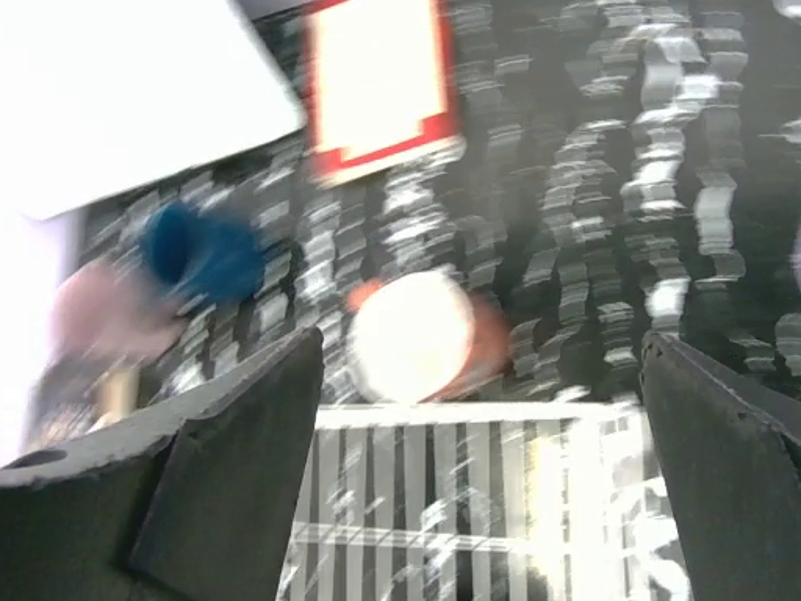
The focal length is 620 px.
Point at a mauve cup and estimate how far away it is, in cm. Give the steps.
Pixel: (424, 341)
Endpoints: (427, 271), (427, 401)
Size in pixels = 401 - 271 = 130 px
True size: about 8.5 cm
Distance from the camera = focal length * true size / size in pixels = 620 * 8.5 / 130 = 40.5 cm
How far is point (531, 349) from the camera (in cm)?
47.5
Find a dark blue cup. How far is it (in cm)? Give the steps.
Pixel: (202, 255)
Endpoints: (142, 242), (264, 270)
Size in pixels = sqrt((264 - 142)^2 + (270 - 242)^2) = 125 px
True size: about 11.2 cm
Distance from the camera = focal length * true size / size in pixels = 620 * 11.2 / 125 = 55.6 cm
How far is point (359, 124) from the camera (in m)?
0.57
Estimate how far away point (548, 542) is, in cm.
43.9
